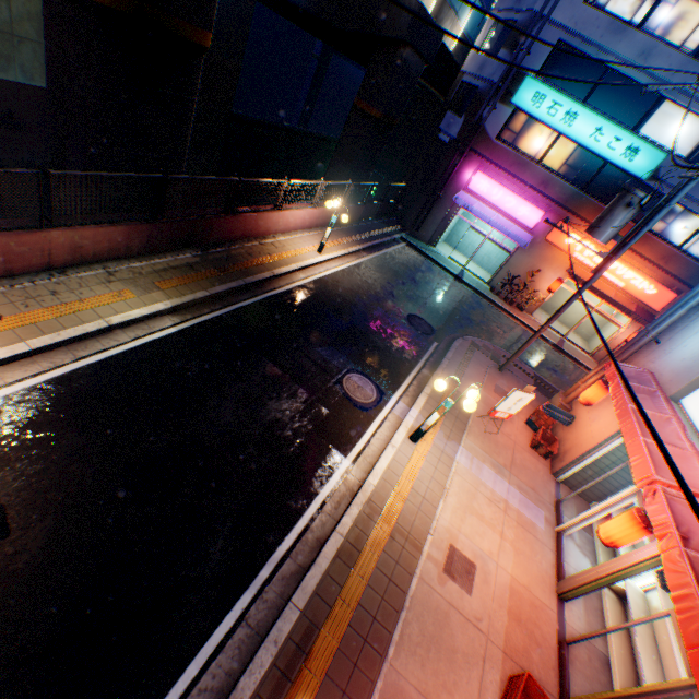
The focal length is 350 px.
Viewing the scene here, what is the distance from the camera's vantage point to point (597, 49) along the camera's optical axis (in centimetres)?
1633

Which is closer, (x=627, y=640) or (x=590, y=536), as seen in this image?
(x=627, y=640)

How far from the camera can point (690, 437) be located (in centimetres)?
728

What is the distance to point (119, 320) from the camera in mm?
7617

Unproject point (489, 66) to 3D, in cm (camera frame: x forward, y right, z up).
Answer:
(1884, 757, 1528)

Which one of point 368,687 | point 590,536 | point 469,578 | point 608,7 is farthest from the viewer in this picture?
point 608,7

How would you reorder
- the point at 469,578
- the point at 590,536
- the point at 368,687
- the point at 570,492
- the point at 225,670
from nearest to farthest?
the point at 225,670 < the point at 368,687 < the point at 469,578 < the point at 590,536 < the point at 570,492

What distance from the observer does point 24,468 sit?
5184mm

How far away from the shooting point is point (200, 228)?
10516mm

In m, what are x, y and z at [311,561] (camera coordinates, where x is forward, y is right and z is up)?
(6.01, -0.65, -3.65)

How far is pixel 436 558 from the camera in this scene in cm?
691

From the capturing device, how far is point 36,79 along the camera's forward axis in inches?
551

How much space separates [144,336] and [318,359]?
4.33 meters

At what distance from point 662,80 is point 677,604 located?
2156 centimetres

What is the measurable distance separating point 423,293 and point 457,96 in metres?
13.6

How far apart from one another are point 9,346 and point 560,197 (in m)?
23.2

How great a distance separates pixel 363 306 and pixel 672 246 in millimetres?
16756

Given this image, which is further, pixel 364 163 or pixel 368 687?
pixel 364 163

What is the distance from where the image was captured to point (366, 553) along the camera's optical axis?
635 cm

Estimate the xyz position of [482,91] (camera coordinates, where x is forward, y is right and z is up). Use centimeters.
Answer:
(1903, 723, 1407)

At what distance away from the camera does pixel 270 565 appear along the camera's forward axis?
5.71 meters

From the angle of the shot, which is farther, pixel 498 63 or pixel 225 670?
pixel 498 63

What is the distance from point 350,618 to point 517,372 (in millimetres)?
12337
